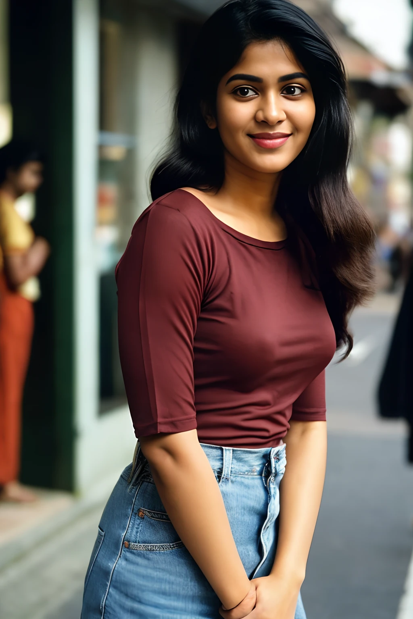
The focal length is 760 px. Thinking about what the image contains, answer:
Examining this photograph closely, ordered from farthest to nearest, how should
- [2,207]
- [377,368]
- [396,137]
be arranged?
[396,137] → [377,368] → [2,207]

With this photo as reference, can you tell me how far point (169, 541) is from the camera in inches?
53.2

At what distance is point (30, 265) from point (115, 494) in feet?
9.12

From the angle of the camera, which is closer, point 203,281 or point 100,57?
point 203,281

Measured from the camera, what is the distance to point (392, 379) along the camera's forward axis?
14.7ft

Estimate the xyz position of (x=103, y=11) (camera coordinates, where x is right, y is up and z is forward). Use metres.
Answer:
(-0.63, 1.82, 4.62)

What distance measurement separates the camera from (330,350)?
1.52m

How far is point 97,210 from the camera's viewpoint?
15.7ft

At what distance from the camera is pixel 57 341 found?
432 centimetres

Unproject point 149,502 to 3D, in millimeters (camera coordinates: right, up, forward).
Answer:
(-104, -350, 1373)

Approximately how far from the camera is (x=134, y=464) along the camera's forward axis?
4.62 feet

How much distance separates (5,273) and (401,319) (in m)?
2.28

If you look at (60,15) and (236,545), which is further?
(60,15)

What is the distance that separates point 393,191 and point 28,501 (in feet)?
127

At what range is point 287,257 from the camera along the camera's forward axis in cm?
150

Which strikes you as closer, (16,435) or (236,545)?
(236,545)

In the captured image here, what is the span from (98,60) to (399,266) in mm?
17221

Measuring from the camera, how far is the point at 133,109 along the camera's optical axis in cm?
518

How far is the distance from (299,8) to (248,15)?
4.5 inches

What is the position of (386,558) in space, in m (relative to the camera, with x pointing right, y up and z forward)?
(0.94, -1.31, 3.99)

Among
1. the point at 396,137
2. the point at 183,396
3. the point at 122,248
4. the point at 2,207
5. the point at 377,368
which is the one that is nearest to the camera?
the point at 183,396

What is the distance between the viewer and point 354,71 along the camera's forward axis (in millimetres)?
13375

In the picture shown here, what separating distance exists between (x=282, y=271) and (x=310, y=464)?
0.41m
